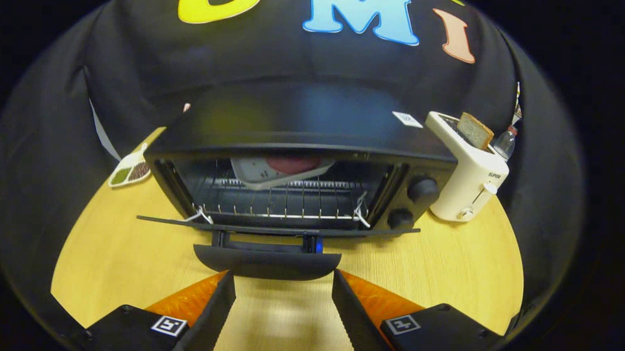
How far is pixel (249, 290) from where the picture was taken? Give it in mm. 201 mm, roughly.
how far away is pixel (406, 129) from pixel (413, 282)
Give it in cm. approx 24.0 cm
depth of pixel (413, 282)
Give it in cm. 22.6 cm or so.
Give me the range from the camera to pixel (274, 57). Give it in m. Depth: 0.509 m.
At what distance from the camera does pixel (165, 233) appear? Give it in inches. That's 9.9 in.
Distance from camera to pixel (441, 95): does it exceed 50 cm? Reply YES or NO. YES
